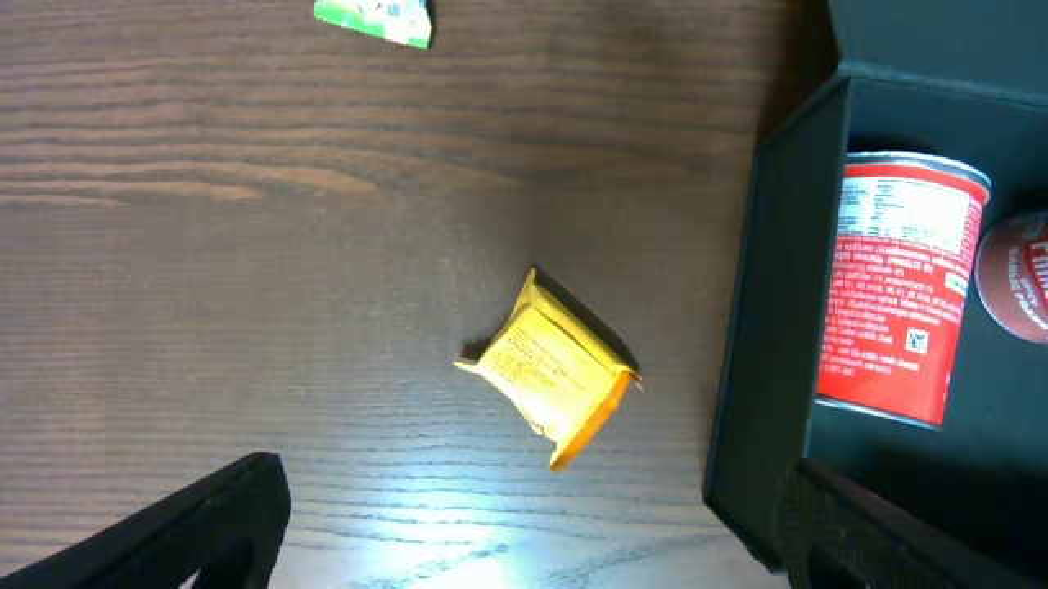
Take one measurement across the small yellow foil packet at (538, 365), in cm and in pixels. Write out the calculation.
Real size ~ 6.2 cm
Opposite edges: (502, 329), (599, 426)
Apparent size = sqrt((599 - 502)**2 + (426 - 329)**2) = 137 px
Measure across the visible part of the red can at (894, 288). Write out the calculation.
Real size ~ 10.0 cm
Opposite edges: (869, 410), (923, 154)
Apparent size = sqrt((923 - 869)**2 + (410 - 154)**2) = 262 px
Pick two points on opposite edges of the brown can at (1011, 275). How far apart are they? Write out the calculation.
Real size ~ 5.3 cm
Opposite edges: (1011, 220), (1011, 332)
Apparent size = 332 - 220 = 112 px
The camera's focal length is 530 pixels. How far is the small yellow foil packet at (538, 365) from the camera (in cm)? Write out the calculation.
Depth = focal length * real size / apparent size = 530 * 6.2 / 137 = 24.0 cm
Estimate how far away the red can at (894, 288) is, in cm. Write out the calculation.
Depth = focal length * real size / apparent size = 530 * 10.0 / 262 = 20.2 cm
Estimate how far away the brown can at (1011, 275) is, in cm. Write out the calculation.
Depth = focal length * real size / apparent size = 530 * 5.3 / 112 = 25.1 cm
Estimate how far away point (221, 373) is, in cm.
27.1
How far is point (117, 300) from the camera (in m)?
0.276
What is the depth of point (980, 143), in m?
0.223
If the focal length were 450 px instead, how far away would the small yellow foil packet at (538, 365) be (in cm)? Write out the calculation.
Depth = focal length * real size / apparent size = 450 * 6.2 / 137 = 20.4 cm
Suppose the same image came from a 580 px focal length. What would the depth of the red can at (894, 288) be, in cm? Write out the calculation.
Depth = focal length * real size / apparent size = 580 * 10.0 / 262 = 22.1 cm
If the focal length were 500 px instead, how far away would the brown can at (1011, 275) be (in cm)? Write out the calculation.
Depth = focal length * real size / apparent size = 500 * 5.3 / 112 = 23.7 cm
